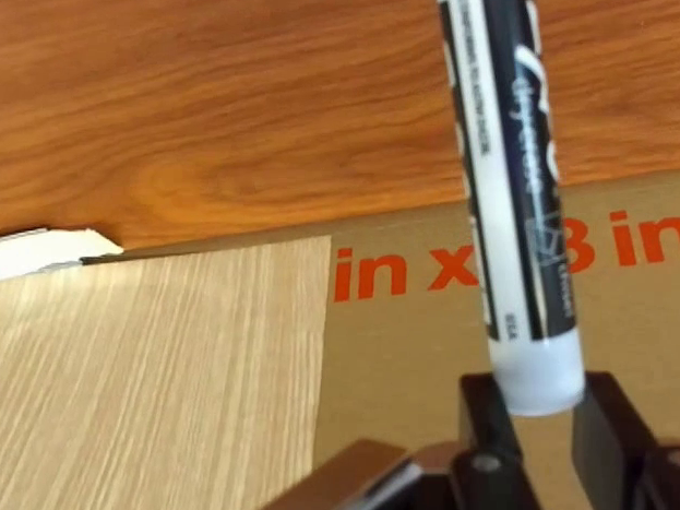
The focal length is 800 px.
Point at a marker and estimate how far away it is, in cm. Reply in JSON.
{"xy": [513, 165], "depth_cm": 14.9}
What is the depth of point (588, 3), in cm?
28.9
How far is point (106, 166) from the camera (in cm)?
35.4
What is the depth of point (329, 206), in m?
0.371
